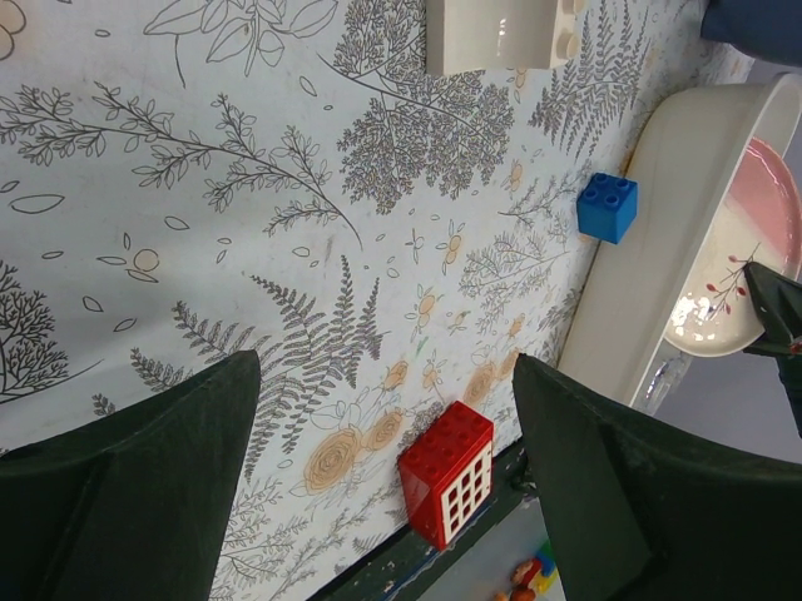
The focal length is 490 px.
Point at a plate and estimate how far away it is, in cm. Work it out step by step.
Location: (756, 226)
Edge pixels: (707, 356), (789, 173)
Size in the image = sqrt((789 - 707)^2 + (356 - 173)^2) = 201 px
True size: about 19.0 cm
Distance from the camera = focal length * true size / size in the image = 490 * 19.0 / 201 = 46.3 cm
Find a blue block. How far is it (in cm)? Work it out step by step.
Location: (608, 200)
Edge pixels: (597, 238), (616, 177)
Size in the image = sqrt((616 - 597)^2 + (238 - 177)^2) = 64 px
True size: about 4.7 cm
Distance from the camera = focal length * true size / size in the image = 490 * 4.7 / 64 = 36.0 cm
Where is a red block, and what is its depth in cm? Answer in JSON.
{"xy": [444, 468], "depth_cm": 31.2}
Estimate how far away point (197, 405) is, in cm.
10.3
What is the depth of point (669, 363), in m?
0.47
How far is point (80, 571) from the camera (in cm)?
6.8
